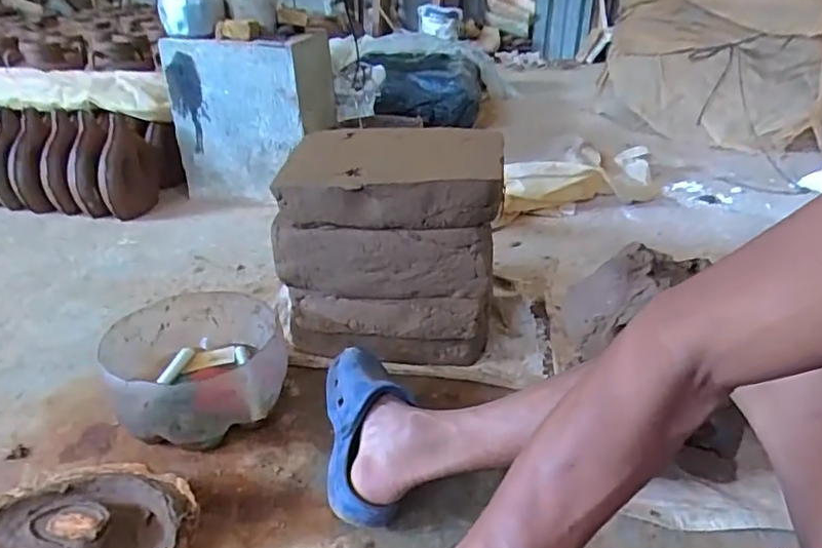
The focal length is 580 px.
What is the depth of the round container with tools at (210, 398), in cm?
83.2
